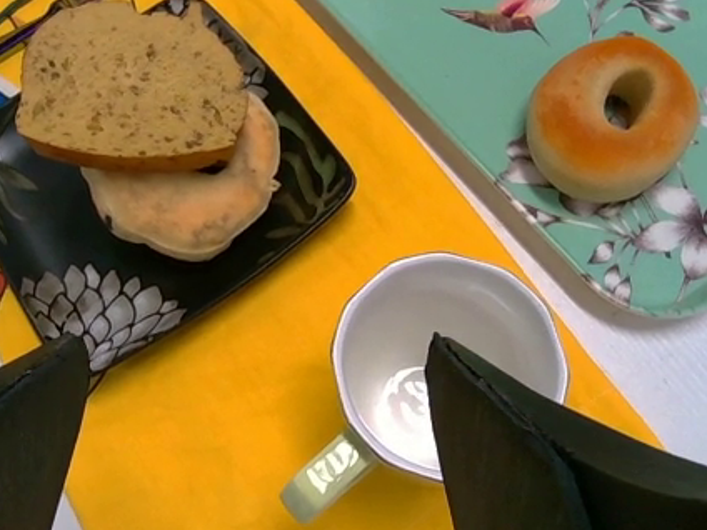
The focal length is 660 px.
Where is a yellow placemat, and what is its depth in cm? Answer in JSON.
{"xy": [204, 424], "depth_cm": 34.6}
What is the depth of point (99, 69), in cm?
32.8
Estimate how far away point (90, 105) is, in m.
0.32
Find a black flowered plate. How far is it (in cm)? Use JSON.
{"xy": [92, 285], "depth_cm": 37.5}
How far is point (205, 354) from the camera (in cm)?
35.8
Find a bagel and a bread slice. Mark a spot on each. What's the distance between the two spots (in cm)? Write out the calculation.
Bagel: at (596, 160), depth ≈ 33.5 cm
Bread slice: at (129, 90), depth ≈ 32.9 cm
Offset in the image plane ≈ 24.2 cm
Depth offset = 33.5 − 32.9 = 0.6 cm
Straight-line distance = √(offset in the image plane² + depth offset²) = √(24.2² + 0.6²) = 24.2 cm
